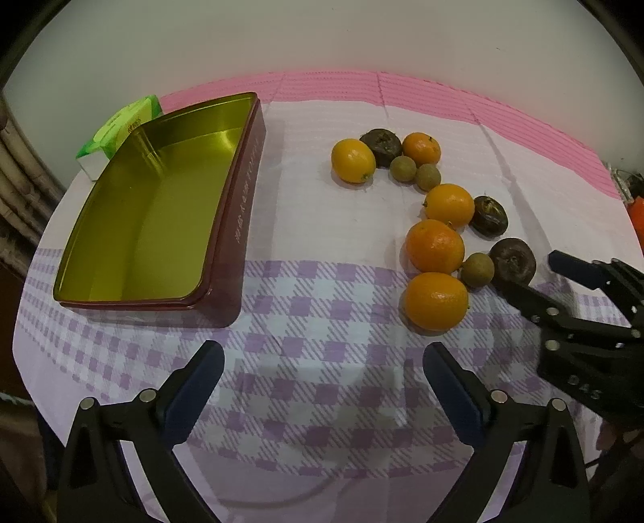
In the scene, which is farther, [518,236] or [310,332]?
[518,236]

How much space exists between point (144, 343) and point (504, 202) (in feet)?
1.127

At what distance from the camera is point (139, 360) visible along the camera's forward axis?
0.136m

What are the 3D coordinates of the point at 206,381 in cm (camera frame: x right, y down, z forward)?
(-4.7, 4.4, 8.5)

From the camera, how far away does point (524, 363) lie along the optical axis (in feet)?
0.414

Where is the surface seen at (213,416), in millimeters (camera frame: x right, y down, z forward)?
(-67, 88, 121)

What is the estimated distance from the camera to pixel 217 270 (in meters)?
0.127

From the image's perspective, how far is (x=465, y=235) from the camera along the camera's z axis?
177 millimetres

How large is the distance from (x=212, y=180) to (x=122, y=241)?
0.364ft

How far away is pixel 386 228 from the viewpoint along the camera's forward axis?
180 millimetres

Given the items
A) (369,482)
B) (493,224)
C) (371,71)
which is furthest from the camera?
(371,71)

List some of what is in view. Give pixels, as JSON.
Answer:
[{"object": "green-and-white carton", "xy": [121, 133]}]

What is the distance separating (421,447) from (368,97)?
39.8 cm

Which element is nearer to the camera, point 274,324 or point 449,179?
point 274,324

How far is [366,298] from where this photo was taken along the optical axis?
15.4cm

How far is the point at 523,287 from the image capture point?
0.129 m

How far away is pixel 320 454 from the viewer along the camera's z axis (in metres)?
0.111
